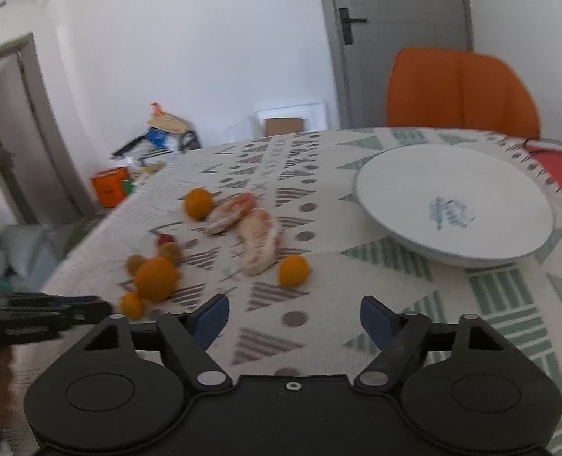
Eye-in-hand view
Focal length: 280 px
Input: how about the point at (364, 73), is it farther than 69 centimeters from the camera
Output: Yes
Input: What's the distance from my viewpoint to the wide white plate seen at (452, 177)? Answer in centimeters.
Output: It's 27.6 centimeters away.
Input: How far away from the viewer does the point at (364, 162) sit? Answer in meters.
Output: Roughly 0.364 meters.
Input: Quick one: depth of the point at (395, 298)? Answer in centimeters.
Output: The camera is 18.8 centimeters from the point at (395, 298).
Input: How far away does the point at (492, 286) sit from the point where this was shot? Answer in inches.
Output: That's 6.7 inches.
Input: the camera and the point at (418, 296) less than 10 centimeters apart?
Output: No
